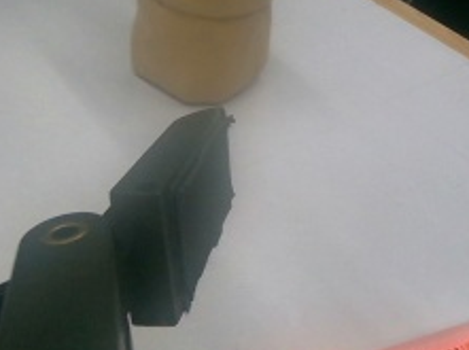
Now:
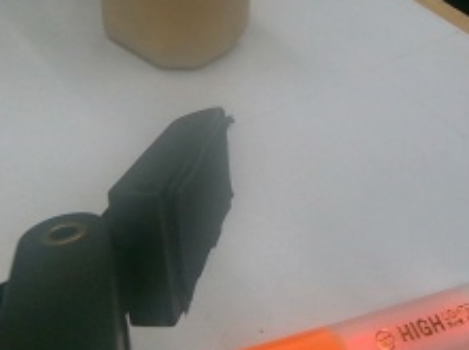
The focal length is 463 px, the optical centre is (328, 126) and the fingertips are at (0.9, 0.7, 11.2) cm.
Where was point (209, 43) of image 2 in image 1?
[230, 80]
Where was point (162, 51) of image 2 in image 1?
[186, 88]
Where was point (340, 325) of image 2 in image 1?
out of view
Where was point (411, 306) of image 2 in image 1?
[432, 340]
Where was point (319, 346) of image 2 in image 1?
out of view
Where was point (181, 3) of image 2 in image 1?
[206, 43]
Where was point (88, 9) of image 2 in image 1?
[117, 49]
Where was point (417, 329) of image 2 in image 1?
out of view
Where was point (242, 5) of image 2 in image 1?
[263, 44]
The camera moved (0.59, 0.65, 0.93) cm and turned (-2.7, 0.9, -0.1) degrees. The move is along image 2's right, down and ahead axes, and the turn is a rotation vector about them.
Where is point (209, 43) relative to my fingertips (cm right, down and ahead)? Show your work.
Match in image 1: (230, 80)
Lens distortion: small
Corrected for the turn = (230, 80) rotated by (2.7, -0.9, 0.1) degrees = (222, 57)
Shift in y = 57 - 43 = 14 px
Pixels from centre = 57 - 126 = -69 px
Depth = (focal length * move down - pixels from centre * move ahead) / shift = (463 * 0.65 - (-69) * 0.93) / 14 = (300.95 - (-64.17)) / 14 = 365.12 / 14 = 26.1 cm
Right of the camera = (x - centre x) * depth / focal length = (209 - 328) * 26.1 / 463 = -6.7 cm
Down from the camera = (y - centre y) * depth / focal length = (43 - 126) * 26.1 / 463 = -4.7 cm
From the fingertips = (right, down, depth) - fingertips = (-6.7, -4.7, 26.1) - (0.9, 0.7, 11.2) = (-7.6, -5.4, 14.9) cm
Between the fingers? no
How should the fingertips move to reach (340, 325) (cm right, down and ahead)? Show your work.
Match in image 1: out of view, so can't triangulate
Depth by eye ≈ 15.8 cm
Right of the camera = (x - centre x) * depth / focal length = (340 - 328) * 15.8 / 463 = 0.4 cm
Down from the camera = (y - centre y) * depth / focal length = (325 - 126) * 15.8 / 463 = 6.8 cm
From the fingertips = (right, down, depth) - fingertips = (0.4, 6.8, 15.8) - (0.9, 0.7, 11.2) = (-0.5, 6.1, 4.6) cm
Between the fingers? no
